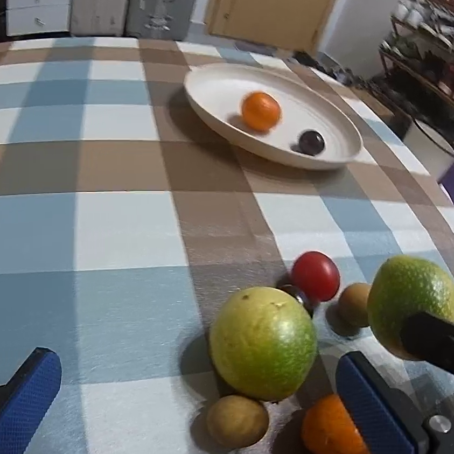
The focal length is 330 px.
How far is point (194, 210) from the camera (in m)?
0.226
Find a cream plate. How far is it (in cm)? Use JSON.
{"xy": [217, 89], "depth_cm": 33.8}
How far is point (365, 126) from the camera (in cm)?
41.3
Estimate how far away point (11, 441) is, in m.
0.068
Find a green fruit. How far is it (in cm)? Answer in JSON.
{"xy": [262, 332], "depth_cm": 13.0}
